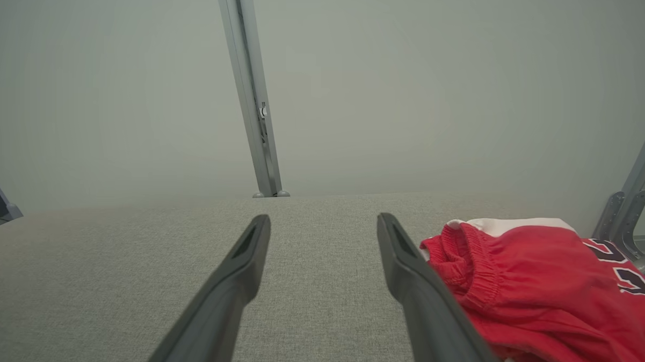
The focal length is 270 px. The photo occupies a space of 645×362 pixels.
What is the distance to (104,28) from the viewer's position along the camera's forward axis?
0.668m

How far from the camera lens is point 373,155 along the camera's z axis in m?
0.753

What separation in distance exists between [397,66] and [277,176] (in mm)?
442

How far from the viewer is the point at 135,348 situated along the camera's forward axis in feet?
0.750

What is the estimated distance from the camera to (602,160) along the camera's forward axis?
684 mm

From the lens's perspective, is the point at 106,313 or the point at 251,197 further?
the point at 251,197

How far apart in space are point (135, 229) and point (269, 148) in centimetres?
42.7

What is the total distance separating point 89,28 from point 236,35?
1.264 ft

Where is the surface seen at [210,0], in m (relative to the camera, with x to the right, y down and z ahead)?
(-0.263, -0.425, 0.634)

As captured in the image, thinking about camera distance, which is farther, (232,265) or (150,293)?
(150,293)

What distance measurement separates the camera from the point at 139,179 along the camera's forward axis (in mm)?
837

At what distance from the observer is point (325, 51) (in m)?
0.664

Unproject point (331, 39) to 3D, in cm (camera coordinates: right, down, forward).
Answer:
(2.1, -33.9, 65.3)

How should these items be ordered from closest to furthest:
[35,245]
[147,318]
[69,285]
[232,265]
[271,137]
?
[232,265]
[147,318]
[69,285]
[35,245]
[271,137]

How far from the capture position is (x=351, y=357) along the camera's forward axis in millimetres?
215

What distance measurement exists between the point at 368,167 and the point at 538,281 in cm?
58.1

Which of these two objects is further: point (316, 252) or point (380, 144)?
point (380, 144)

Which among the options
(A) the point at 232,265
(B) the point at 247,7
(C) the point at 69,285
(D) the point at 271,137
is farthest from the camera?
(D) the point at 271,137

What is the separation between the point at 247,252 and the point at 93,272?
14.75 inches

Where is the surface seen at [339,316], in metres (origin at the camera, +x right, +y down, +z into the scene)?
(0.016, 0.132, 0.249)

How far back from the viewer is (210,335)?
58 millimetres

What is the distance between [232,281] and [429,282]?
0.056 metres

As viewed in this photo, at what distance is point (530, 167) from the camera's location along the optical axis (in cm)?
71.5
